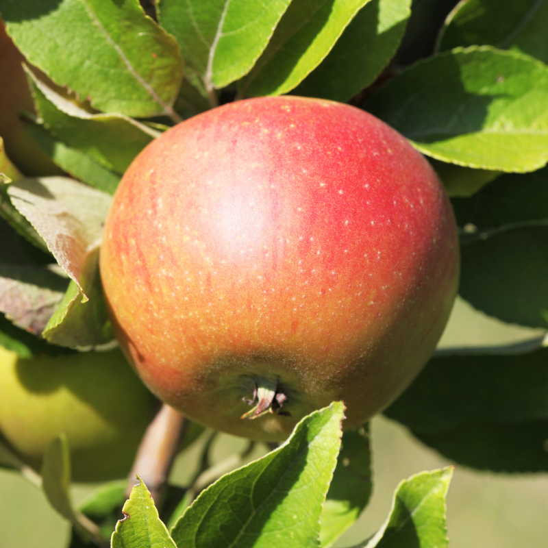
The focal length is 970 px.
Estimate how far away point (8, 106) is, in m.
0.234
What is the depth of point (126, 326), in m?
0.198
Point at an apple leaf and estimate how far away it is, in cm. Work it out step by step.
Pixel: (91, 129)
Edge pixels: (31, 88), (138, 153)
Span in the image = sqrt((138 - 31)^2 + (153 - 88)^2) = 125 px
Real span: about 2.8 cm
Distance from the camera = focal length * real span / span in the image = 970 * 2.8 / 125 = 21.7 cm
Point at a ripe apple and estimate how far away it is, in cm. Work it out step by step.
Pixel: (279, 264)
Edge pixels: (106, 294), (454, 231)
Span in the image = sqrt((454 - 106)^2 + (294 - 231)^2) = 354 px
Real span: about 6.9 cm
Distance from the camera = focal length * real span / span in the image = 970 * 6.9 / 354 = 18.9 cm
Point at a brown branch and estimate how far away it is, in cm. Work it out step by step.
Pixel: (157, 451)
Edge pixels: (129, 496), (172, 409)
Span in the image = sqrt((172 - 129)^2 + (496 - 409)^2) = 97 px
Real span: about 2.5 cm
Distance from the camera = focal length * real span / span in the image = 970 * 2.5 / 97 = 25.0 cm
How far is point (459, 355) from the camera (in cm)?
27.2
